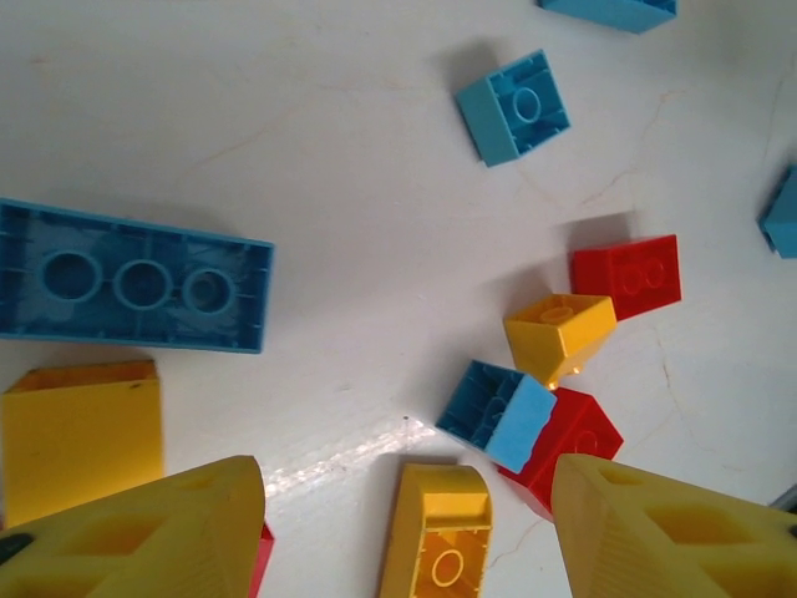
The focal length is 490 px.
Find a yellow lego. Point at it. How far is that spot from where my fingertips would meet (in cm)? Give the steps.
Where the fingertips would meet: at (407, 480), depth: about 9.4 cm
Yellow lego: at (441, 530), depth: about 16.9 cm
Ahead = object depth - fingertip depth = 16.9 - 9.4 = 7.5 cm
Right of the fingertips: about 1.3 cm
Down from the fingertips: about 4.6 cm
Total distance = sqrt(ahead^2 + right^2 + down^2) = sqrt(7.5^2 + 1.3^2 + 4.6^2) = 8.9 cm
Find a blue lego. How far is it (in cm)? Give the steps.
Position in the image: (84, 277)
Edges: (129, 344), (137, 222)
Span in pixels = sqrt((137 - 129)^2 + (344 - 222)^2) = 122 px
True span: about 3.1 cm
Distance = focal length * true span / span in pixels = 490 * 3.1 / 122 = 12.5 cm
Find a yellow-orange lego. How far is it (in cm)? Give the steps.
Position in the image: (557, 333)
Edges: (514, 361), (613, 310)
Span in pixels = sqrt((613 - 514)^2 + (361 - 310)^2) = 111 px
True span: about 4.4 cm
Distance = focal length * true span / span in pixels = 490 * 4.4 / 111 = 19.4 cm
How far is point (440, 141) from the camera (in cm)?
19.0
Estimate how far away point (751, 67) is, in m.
0.292
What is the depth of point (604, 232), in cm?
23.6
